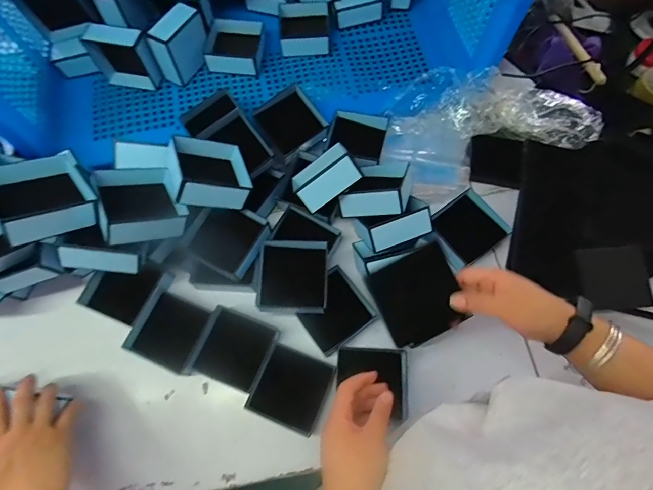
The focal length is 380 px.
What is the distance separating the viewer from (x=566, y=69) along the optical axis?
753mm

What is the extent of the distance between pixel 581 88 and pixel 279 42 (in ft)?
1.965

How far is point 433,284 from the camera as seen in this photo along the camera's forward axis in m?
0.448

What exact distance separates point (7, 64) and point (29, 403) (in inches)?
20.79

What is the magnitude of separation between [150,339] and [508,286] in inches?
19.54

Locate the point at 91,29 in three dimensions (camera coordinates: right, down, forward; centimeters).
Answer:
(-40.6, -37.3, 66.5)

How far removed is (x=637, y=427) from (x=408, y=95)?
59.6 cm

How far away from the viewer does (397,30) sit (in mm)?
797

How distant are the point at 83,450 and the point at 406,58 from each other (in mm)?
870

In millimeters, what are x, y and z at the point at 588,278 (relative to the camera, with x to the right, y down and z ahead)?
(401, 51, 589)

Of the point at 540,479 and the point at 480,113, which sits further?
the point at 480,113

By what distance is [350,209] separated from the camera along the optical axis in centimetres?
58.6

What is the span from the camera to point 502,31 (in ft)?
1.986

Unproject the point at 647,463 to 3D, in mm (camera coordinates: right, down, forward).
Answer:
(172, 117, 205)

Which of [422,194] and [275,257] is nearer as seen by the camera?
[275,257]

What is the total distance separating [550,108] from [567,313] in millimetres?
425

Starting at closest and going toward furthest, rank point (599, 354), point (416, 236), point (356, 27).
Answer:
point (599, 354)
point (416, 236)
point (356, 27)

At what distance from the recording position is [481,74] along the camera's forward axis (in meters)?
0.664

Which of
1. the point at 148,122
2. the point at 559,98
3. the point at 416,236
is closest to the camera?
the point at 416,236

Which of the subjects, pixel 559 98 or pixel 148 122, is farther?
pixel 148 122

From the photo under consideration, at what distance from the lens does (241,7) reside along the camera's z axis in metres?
0.812

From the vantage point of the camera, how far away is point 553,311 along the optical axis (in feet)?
1.269

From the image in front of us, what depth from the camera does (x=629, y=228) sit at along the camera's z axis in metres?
0.669
